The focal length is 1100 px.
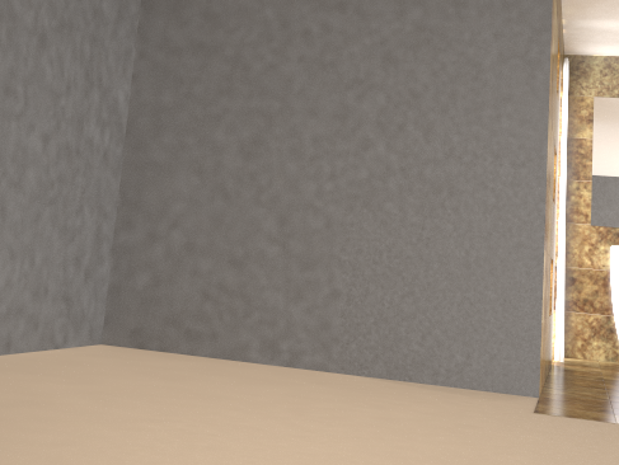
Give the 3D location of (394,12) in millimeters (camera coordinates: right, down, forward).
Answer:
(469, -1196, 5921)

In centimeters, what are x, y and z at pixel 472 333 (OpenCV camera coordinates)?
(81, 48, 576)

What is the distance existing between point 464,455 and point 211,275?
8.93ft

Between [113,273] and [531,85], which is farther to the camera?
[113,273]

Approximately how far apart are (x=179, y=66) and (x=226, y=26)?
36 cm

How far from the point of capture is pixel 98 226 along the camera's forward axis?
601 cm

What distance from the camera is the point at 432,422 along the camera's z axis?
4318mm

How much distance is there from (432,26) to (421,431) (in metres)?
2.57

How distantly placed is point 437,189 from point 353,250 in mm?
544

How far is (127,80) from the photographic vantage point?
6.20 meters

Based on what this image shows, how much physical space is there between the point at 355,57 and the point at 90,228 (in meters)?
1.70

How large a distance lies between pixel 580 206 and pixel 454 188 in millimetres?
3882

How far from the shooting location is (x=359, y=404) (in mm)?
4639

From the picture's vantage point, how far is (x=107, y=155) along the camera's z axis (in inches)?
237

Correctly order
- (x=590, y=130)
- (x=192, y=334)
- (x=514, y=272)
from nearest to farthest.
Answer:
(x=514, y=272)
(x=192, y=334)
(x=590, y=130)

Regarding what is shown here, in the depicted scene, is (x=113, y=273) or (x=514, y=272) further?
(x=113, y=273)

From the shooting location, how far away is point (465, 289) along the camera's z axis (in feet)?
19.0

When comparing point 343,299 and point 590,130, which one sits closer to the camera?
point 343,299

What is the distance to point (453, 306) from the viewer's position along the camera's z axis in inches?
228

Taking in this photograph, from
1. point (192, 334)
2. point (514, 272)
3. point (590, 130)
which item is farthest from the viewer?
point (590, 130)

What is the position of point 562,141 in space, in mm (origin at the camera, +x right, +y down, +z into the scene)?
(1901, -695, 8408)

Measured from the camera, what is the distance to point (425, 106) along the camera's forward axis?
5860mm

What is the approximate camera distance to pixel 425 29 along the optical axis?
5879 mm
